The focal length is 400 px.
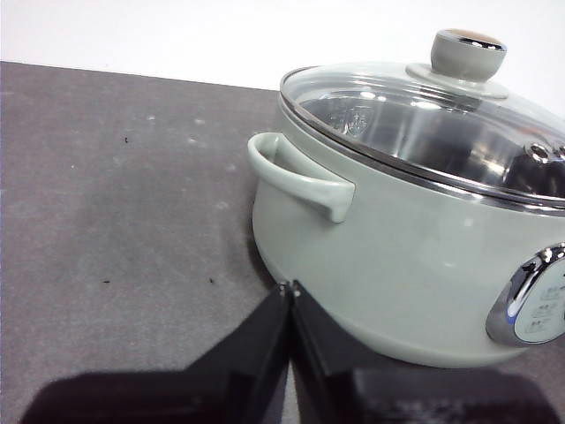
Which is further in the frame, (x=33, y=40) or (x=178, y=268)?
(x=33, y=40)

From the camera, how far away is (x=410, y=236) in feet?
0.684

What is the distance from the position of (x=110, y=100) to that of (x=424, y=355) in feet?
1.733

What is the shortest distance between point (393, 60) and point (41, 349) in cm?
80.4

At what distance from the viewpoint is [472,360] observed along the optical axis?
244 millimetres

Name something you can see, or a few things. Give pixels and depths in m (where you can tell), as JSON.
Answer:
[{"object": "lid", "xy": [424, 116]}, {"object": "steamer", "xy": [415, 256], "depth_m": 0.212}]

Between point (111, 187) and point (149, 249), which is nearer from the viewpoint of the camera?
point (149, 249)

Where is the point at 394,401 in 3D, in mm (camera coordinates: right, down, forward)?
(14, 25, 52)

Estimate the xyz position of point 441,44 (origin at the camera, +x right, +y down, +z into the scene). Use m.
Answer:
(0.101, -0.111, 0.267)

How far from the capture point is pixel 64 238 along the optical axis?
31.5 cm

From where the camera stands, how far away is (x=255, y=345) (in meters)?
0.088

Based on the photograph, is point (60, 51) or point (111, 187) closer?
point (111, 187)

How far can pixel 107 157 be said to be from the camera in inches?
17.04

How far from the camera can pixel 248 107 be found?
0.663m

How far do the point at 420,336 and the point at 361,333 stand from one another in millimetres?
35

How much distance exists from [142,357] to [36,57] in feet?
1.969

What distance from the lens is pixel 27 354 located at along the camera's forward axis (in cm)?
22.9

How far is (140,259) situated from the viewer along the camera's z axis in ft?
1.021
